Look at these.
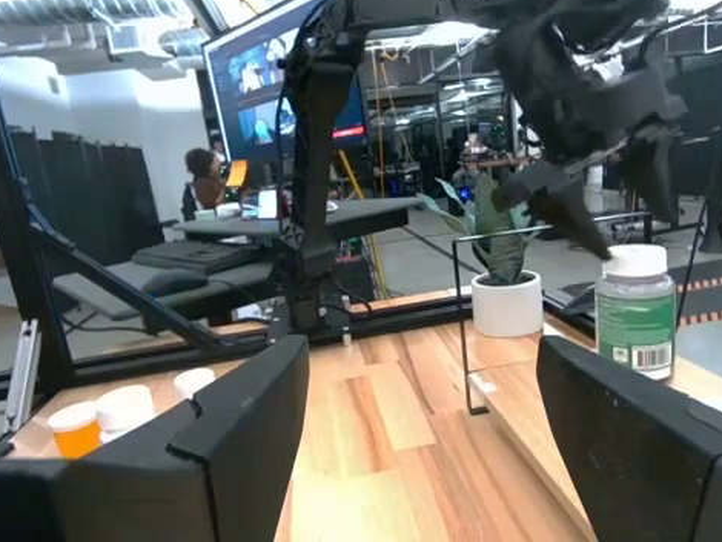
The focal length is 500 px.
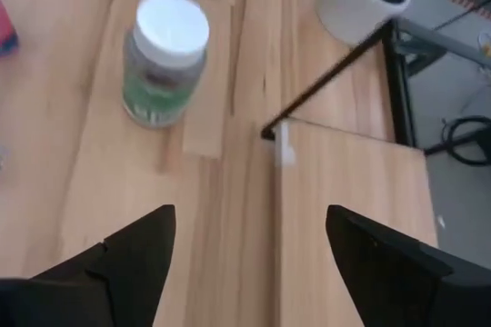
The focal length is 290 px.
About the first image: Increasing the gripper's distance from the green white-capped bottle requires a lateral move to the left.
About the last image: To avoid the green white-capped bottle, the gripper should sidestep right.
